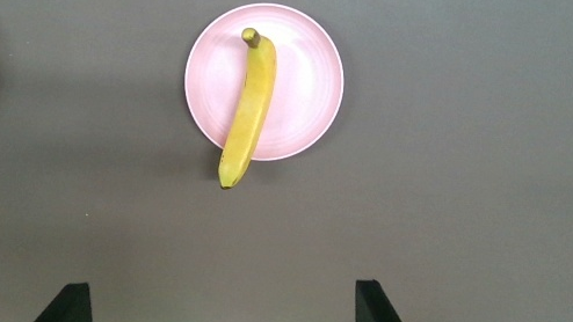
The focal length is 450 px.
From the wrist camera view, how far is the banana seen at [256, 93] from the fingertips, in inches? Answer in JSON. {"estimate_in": 15.6}
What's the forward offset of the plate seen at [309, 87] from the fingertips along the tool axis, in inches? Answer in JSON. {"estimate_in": 16.5}
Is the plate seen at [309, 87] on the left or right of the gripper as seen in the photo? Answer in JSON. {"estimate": "right"}
